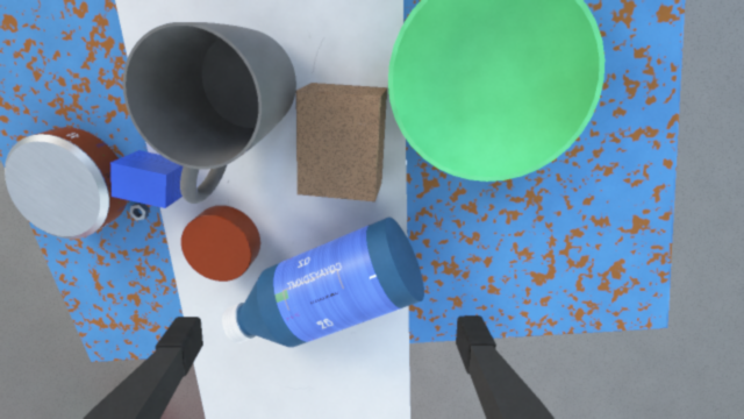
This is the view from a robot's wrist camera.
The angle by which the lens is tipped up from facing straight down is 23 degrees.
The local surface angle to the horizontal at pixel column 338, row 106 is 0 degrees.
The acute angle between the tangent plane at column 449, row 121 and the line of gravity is 61 degrees.
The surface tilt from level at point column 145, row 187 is 0 degrees.
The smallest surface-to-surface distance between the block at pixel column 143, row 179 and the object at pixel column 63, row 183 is 0.7 cm.
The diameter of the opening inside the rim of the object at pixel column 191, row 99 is 7.8 cm.
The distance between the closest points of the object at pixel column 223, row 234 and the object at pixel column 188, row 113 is 2.9 cm.
